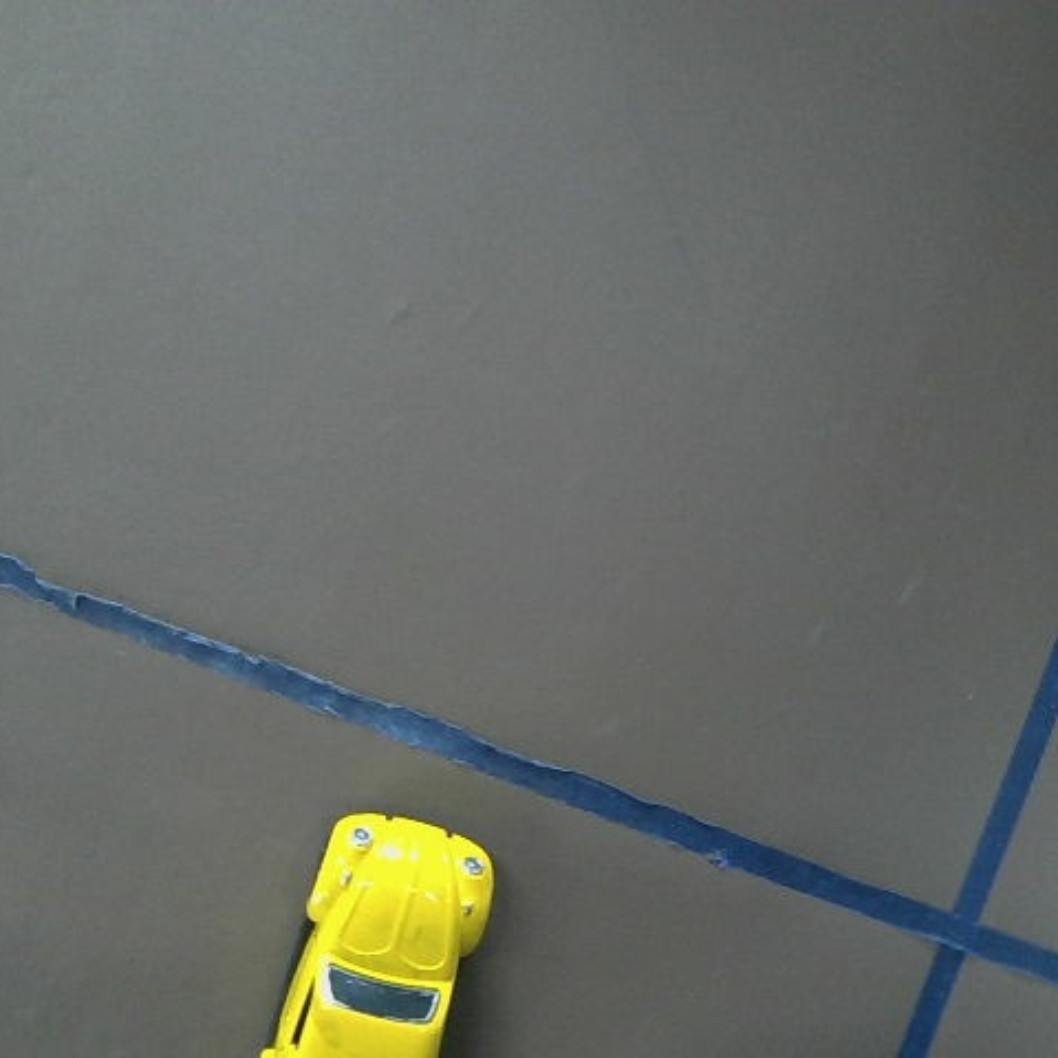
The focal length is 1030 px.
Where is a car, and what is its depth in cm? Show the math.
Pixel: (402, 893)
Edges: (312, 930), (455, 973)
Apparent size = √((455 − 312)² + (973 − 930)²) = 149 px
Actual size ≈ 3.9 cm
Distance from the camera = focal length × actual size / apparent size = 1030 × 3.9 / 149 = 27.0 cm
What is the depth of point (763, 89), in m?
0.303
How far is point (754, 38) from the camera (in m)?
0.302
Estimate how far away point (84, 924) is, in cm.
27.7
